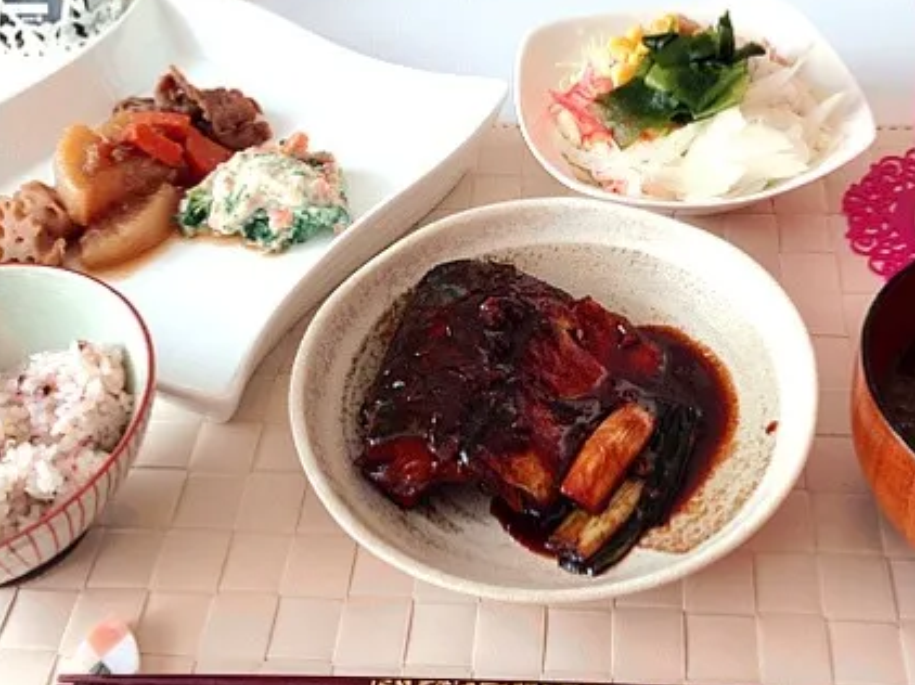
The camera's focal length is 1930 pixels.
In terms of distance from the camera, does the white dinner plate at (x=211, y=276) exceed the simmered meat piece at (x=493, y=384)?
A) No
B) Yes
B) Yes
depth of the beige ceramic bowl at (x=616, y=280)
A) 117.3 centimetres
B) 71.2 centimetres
B) 71.2 centimetres
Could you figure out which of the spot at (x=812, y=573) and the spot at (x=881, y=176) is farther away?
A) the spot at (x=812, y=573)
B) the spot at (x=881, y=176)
B) the spot at (x=881, y=176)
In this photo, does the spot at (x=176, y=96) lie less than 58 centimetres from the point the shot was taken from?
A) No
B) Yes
A) No
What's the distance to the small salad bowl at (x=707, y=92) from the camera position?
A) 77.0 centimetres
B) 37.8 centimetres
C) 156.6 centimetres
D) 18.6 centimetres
A) 77.0 centimetres
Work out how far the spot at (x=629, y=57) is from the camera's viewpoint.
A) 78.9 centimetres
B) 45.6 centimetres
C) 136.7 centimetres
A) 78.9 centimetres
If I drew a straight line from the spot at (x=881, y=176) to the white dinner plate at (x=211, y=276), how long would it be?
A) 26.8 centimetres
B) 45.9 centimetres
A) 26.8 centimetres
